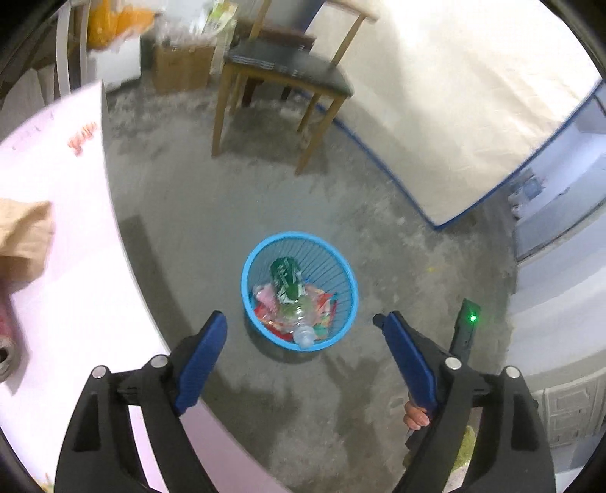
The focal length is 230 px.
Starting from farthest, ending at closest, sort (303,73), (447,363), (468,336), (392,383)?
(392,383) > (303,73) > (468,336) > (447,363)

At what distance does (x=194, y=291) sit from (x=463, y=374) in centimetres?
62.7

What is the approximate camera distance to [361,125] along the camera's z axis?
1126 mm

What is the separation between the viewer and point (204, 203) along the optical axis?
2.289 ft

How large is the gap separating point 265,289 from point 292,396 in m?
0.31

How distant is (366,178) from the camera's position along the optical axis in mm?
1070

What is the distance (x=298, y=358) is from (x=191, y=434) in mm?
537

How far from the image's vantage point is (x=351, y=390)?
614mm

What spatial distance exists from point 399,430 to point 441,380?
831 mm

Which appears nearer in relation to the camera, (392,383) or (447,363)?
(447,363)

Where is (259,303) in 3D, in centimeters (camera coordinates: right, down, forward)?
(-10.1, 11.0, 52.9)

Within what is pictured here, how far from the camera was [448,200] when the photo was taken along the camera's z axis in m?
1.01

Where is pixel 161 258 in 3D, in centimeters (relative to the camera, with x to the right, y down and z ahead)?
(-40.3, 0.6, 57.7)

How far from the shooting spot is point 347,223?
0.89 metres

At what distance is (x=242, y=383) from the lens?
1.720 ft

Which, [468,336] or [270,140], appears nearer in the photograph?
[468,336]

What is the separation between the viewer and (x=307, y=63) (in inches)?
22.91
